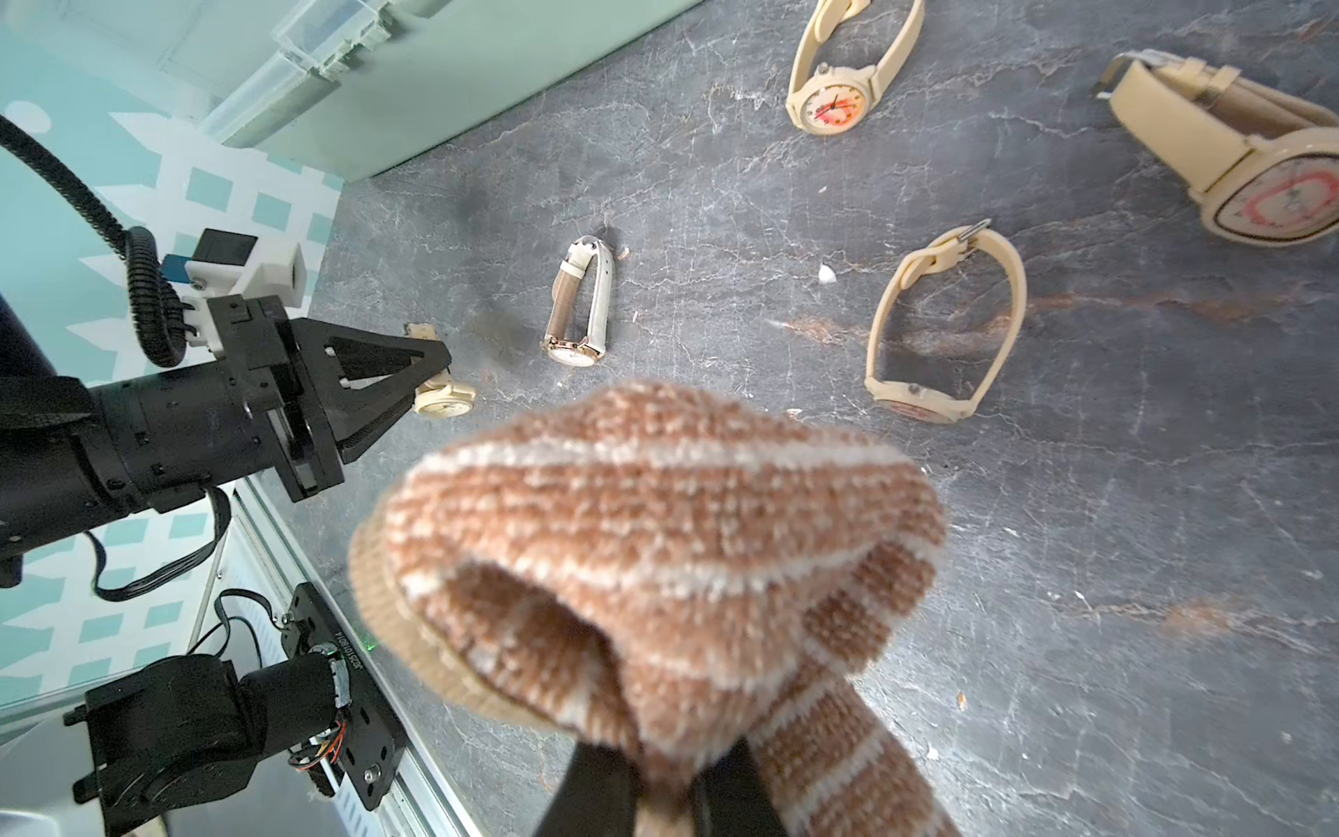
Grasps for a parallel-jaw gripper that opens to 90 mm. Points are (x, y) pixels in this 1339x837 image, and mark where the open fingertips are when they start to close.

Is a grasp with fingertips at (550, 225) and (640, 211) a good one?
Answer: No

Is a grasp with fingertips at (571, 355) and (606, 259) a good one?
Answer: No

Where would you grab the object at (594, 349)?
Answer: [[544, 308], [634, 303]]

